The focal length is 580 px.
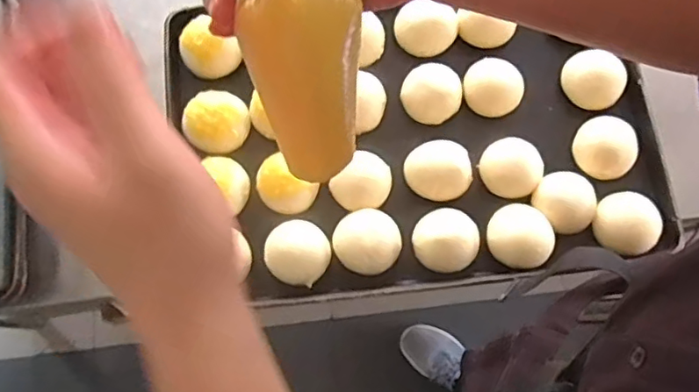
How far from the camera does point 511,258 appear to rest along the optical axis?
67.6cm

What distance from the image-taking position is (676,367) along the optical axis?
0.254 m

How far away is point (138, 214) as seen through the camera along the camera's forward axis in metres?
0.217

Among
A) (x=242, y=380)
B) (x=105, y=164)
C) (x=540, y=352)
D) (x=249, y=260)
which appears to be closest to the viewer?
(x=105, y=164)

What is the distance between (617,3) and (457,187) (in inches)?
15.51

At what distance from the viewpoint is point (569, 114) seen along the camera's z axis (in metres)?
0.756

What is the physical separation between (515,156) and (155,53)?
19.38 inches

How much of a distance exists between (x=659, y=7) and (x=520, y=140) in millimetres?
387

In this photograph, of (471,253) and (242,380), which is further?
(471,253)

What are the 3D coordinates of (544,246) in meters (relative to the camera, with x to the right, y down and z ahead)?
(0.227, 0.060, 0.673)

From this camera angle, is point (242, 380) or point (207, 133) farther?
point (207, 133)

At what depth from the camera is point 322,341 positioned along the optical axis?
5.265 ft

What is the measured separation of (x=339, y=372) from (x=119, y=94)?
1452 mm

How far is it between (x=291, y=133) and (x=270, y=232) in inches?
14.86

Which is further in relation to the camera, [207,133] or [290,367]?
[290,367]

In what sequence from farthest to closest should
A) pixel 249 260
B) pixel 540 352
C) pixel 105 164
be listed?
1. pixel 249 260
2. pixel 540 352
3. pixel 105 164

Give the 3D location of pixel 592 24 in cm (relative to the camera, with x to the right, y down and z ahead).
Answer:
(14.1, -10.0, 34.0)

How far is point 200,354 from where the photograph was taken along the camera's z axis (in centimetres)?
22.9

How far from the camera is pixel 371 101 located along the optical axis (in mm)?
731

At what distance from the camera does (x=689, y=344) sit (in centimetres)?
25.7

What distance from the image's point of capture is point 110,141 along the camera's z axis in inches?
8.59

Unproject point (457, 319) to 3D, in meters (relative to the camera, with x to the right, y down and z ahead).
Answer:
(0.282, 0.326, 1.507)

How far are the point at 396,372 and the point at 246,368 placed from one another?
4.525 feet
